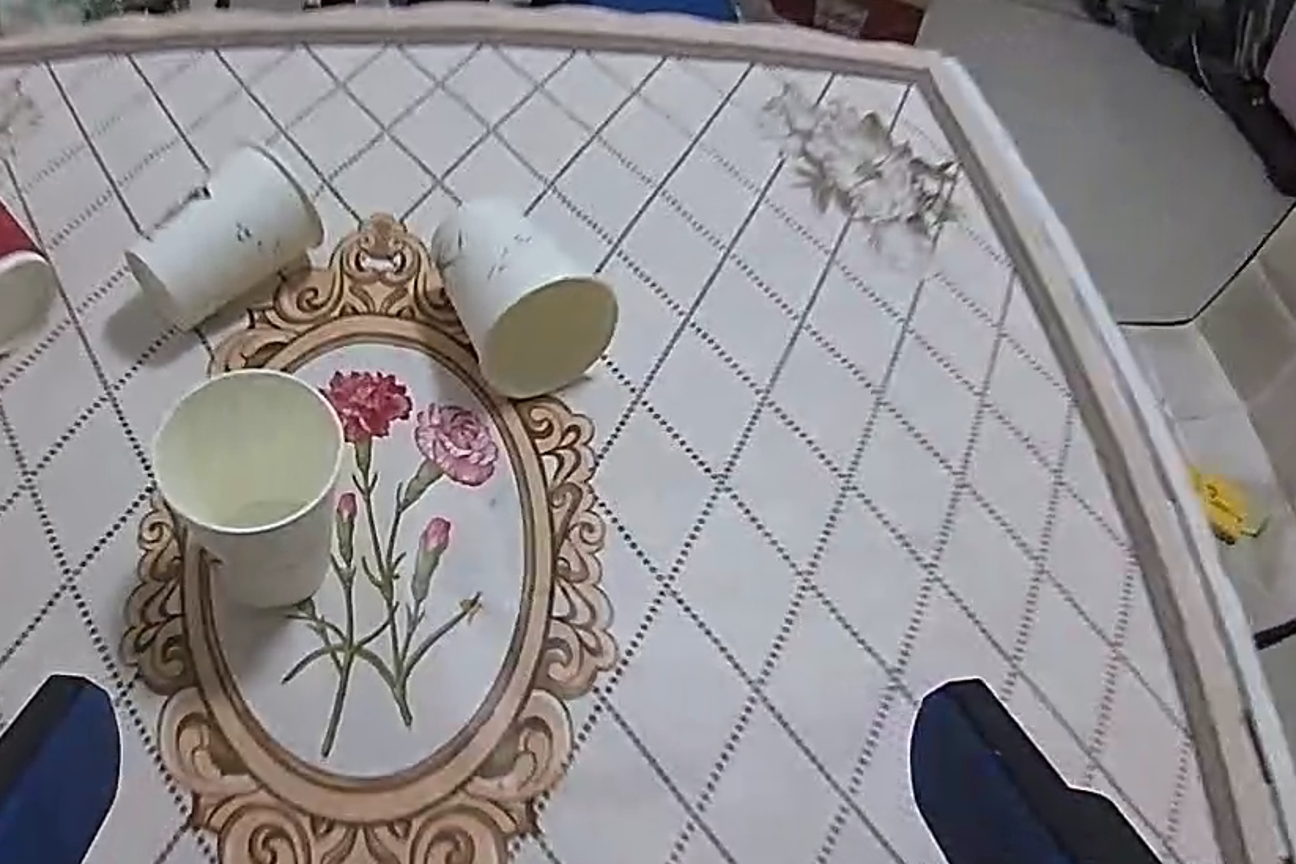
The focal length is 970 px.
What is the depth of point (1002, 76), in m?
2.094
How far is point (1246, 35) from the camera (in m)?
2.108
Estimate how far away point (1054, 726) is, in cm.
38.7
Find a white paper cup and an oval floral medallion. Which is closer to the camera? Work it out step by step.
White paper cup: pixel (533, 302), depth ≈ 43.5 cm
Oval floral medallion: pixel (366, 743), depth ≈ 37.2 cm
Comparison: 37.2 < 43.5
Closer to the camera: oval floral medallion
